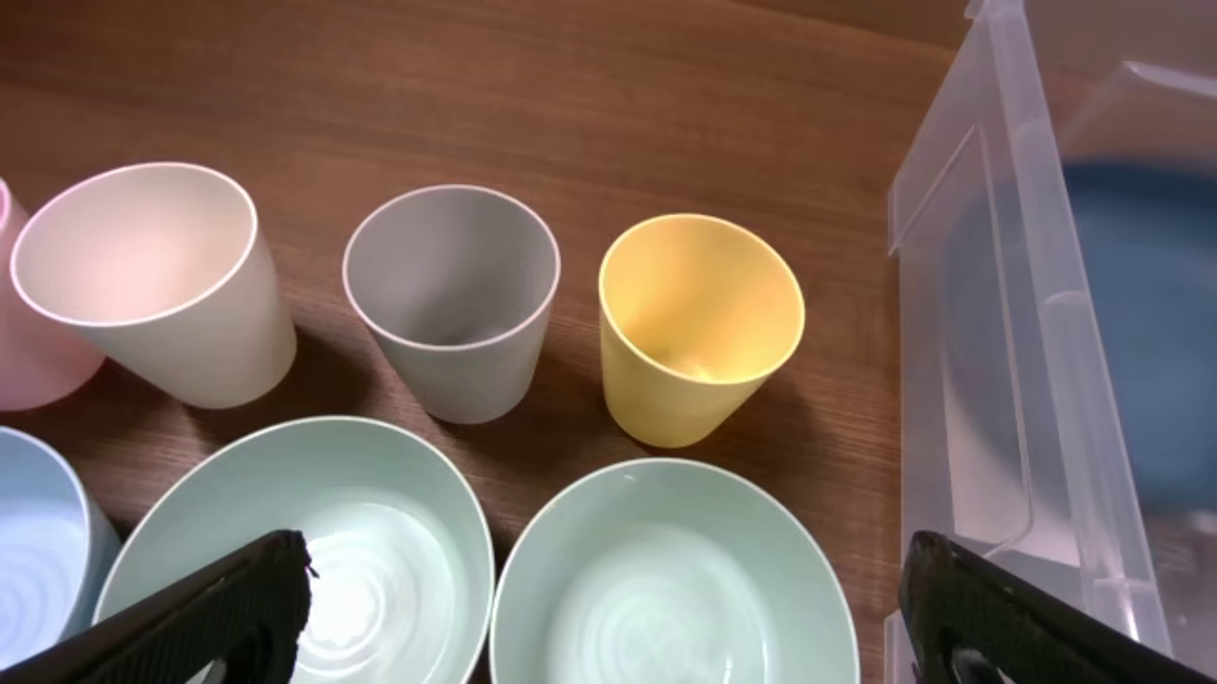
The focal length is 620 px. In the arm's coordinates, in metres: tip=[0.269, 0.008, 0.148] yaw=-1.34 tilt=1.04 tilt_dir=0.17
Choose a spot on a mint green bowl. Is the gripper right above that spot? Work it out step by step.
Mint green bowl: at (670, 588)
Where the gripper would land: (565, 671)
Offset right in the picture ≈ 0.041 m
Offset up in the picture ≈ 0.030 m
Picture right, in the arm's axes = (cos(yaw), sin(yaw)) = (cos(-1.34), sin(-1.34)) = (0.229, -0.973)
Picture up, in the arm's axes = (-sin(yaw), cos(yaw)) = (0.973, 0.229)
Move = offset right * picture right + offset up * picture up = 0.041 * (0.229, -0.973) + 0.030 * (0.973, 0.229) = (0.039, -0.033) m
Target = tip + move = (0.269, 0.008) + (0.039, -0.033) = (0.308, -0.025) m
Length of the move = sqrt(0.039^2 + (-0.033)^2) = 0.051 m
Lined up (within 0.02 m)? 0.051 >= 0.02, so no
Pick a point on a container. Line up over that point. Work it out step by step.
Container: at (1079, 86)
Where the gripper would land: (565, 671)
Offset right in the picture ≈ 0.261 m
Offset up in the picture ≈ 0.272 m
Picture right, in the arm's axes = (cos(yaw), sin(yaw)) = (cos(-1.34), sin(-1.34)) = (0.229, -0.973)
Picture up, in the arm's axes = (-sin(yaw), cos(yaw)) = (0.973, 0.229)
Move = offset right * picture right + offset up * picture up = 0.261 * (0.229, -0.973) + 0.272 * (0.973, 0.229) = (0.324, -0.192) m
Target = tip + move = (0.269, 0.008) + (0.324, -0.192) = (0.593, -0.184) m
Length of the move = sqrt(0.324^2 + (-0.192)^2) = 0.377 m
Lined up already (within 0.02 m)? 0.377 >= 0.02, so no
